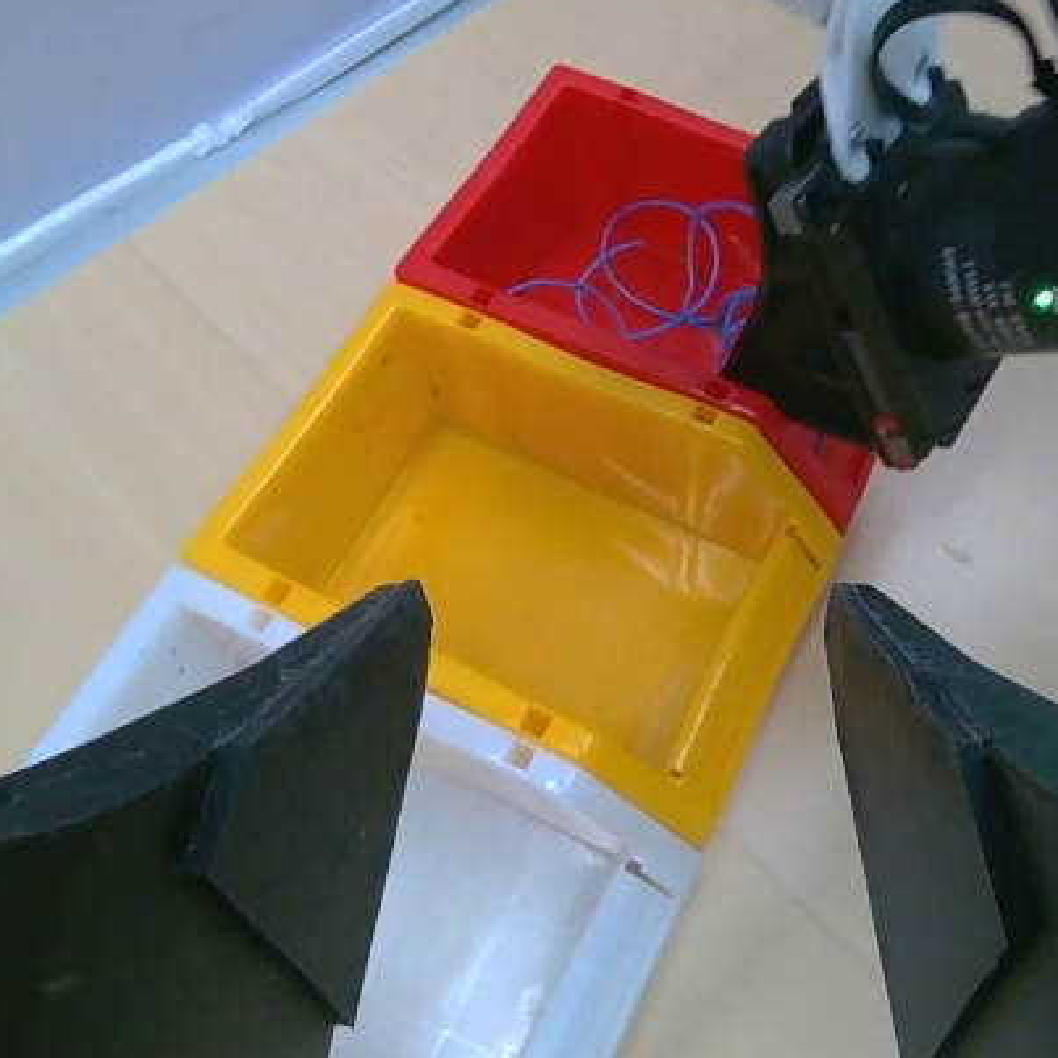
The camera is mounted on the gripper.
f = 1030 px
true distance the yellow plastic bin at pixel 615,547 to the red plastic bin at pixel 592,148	0.164 m
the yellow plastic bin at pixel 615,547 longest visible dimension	0.181 m
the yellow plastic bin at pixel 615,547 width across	0.119 m
